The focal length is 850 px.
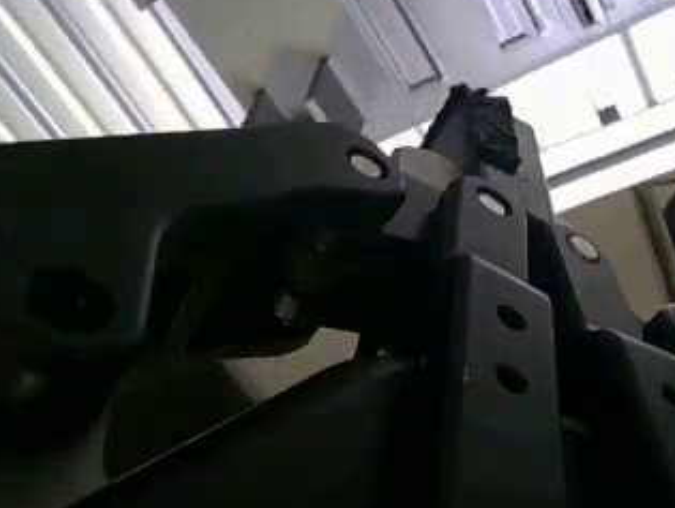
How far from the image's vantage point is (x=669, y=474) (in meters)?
0.076

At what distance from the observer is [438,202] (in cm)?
11.8

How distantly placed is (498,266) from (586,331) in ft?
0.043

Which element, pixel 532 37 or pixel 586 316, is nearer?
pixel 586 316

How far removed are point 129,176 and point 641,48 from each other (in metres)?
0.311

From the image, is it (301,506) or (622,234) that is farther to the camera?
(622,234)

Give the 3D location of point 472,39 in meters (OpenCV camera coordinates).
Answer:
(0.057, -0.090, 0.347)

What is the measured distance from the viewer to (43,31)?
38.3 cm

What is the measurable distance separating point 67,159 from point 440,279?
1.64 inches

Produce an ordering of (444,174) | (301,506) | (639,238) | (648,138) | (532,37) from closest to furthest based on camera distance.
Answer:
(301,506), (444,174), (532,37), (648,138), (639,238)

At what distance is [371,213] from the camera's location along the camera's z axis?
0.346 ft

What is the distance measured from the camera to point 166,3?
35.9cm

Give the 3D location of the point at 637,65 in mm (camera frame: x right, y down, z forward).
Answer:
(132, -83, 355)

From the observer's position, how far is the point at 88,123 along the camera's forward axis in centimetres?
41.1

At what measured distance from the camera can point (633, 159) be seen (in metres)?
0.378

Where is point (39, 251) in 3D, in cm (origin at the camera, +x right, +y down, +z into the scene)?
(-2.5, 0.0, 7.6)

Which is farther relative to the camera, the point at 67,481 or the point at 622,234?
the point at 622,234

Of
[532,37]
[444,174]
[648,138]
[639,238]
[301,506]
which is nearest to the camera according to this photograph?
[301,506]

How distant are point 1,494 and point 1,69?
0.366 metres

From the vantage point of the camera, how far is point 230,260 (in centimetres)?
10.0

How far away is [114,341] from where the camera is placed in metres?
0.071

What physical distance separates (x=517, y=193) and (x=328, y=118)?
0.223 meters

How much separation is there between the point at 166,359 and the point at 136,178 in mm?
19
